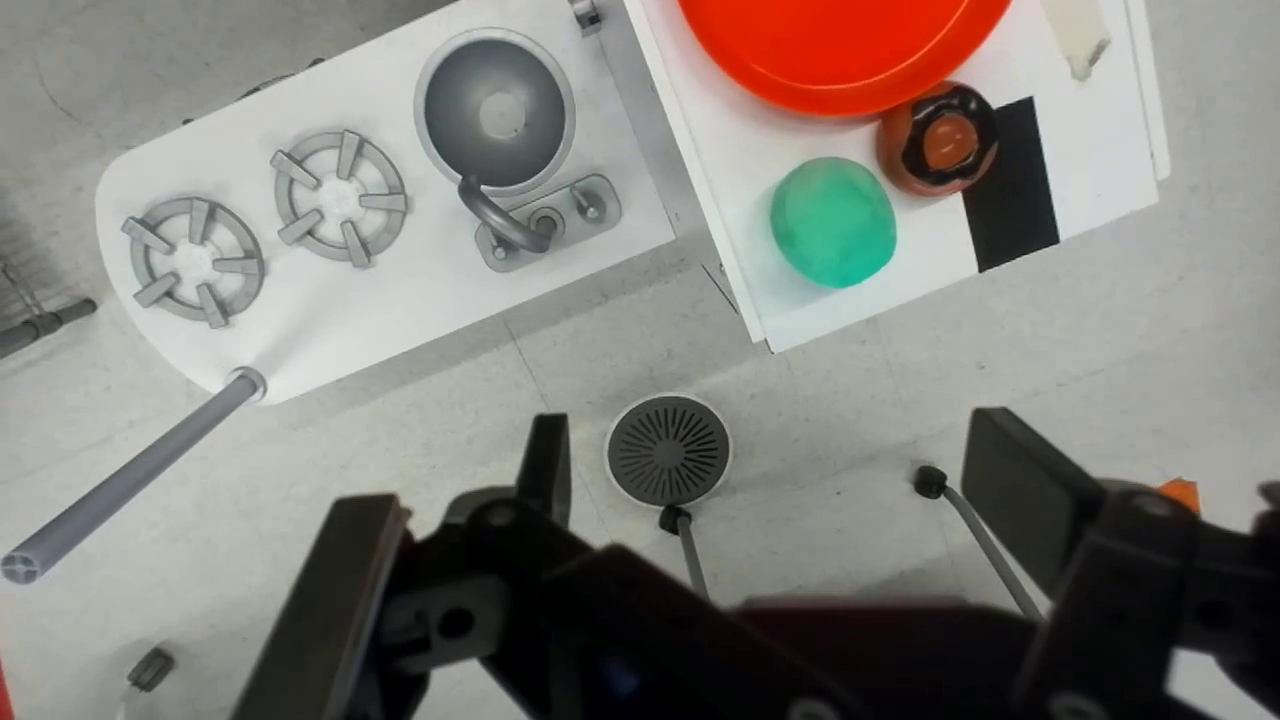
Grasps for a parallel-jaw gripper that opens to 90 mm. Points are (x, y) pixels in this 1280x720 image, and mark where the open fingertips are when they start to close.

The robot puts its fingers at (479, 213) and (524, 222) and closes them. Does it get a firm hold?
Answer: No

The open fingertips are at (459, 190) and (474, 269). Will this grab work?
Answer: No

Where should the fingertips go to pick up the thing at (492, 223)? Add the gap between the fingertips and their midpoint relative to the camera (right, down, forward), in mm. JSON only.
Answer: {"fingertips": [[488, 235], [515, 200]], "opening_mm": 39, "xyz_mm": [-120, -126, 650]}

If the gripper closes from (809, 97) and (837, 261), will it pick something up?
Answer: No

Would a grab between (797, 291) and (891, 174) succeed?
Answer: Yes

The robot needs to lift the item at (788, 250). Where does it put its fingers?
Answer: [[787, 288], [867, 146]]

